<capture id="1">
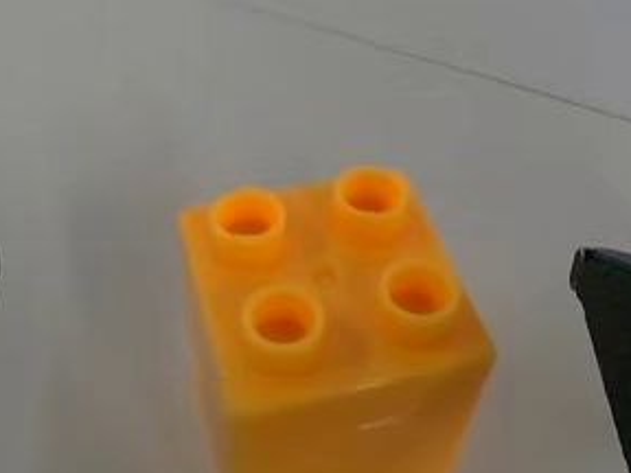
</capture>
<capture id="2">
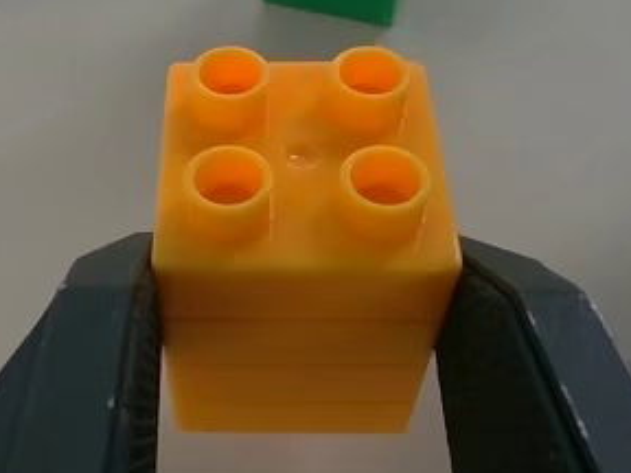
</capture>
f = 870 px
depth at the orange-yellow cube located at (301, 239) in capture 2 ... 0.091m
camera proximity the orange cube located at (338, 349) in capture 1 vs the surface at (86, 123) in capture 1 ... the orange cube located at (338, 349) in capture 1
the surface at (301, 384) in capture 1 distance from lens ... 0.104m
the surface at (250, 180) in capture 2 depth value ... 0.093m
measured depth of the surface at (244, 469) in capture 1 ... 0.110m
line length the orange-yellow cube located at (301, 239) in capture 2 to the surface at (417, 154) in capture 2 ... 0.019m
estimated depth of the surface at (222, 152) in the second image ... 0.092m
